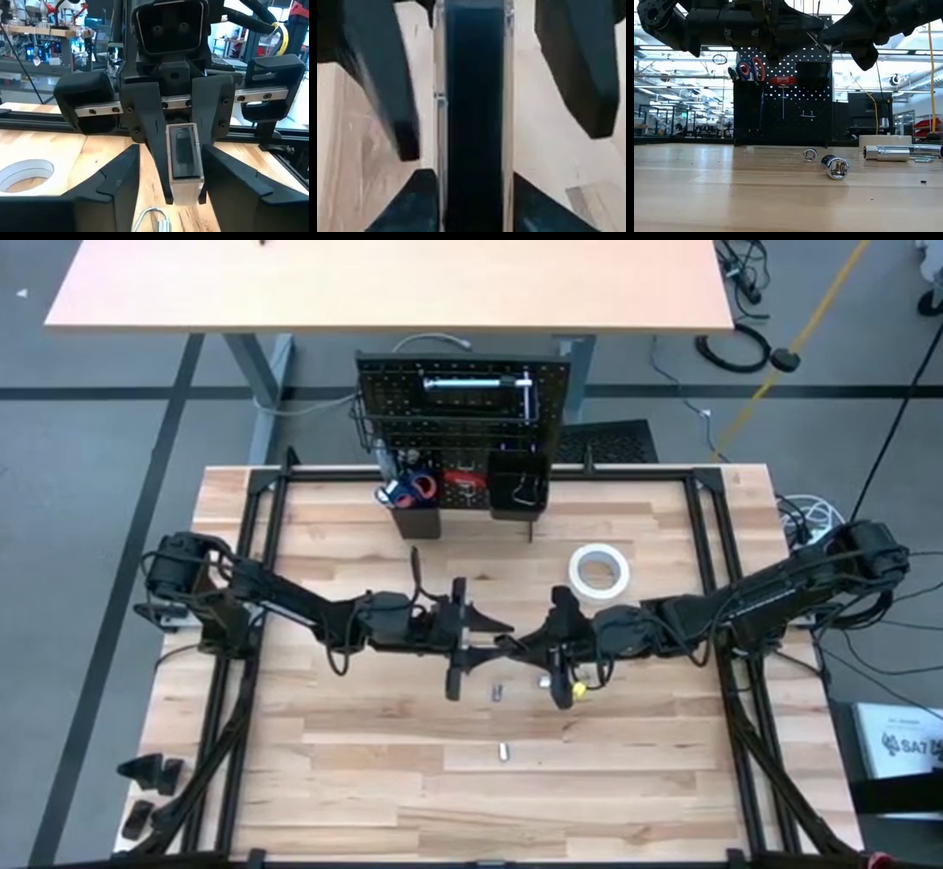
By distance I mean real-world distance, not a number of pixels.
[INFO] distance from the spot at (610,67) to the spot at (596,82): 0.4 centimeters
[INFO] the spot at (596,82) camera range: 9.0 centimeters
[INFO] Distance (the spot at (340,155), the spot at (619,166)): 20.2 centimeters
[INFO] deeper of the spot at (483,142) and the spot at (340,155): The spot at (340,155)
